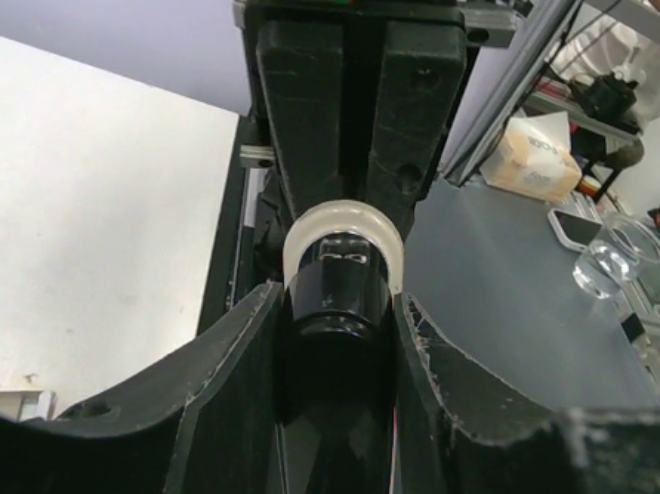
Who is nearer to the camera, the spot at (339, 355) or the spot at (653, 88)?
spot at (339, 355)
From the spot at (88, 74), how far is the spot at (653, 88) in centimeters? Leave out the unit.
128
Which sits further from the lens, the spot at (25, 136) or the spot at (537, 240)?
spot at (537, 240)
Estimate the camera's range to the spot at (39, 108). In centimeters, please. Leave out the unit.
61
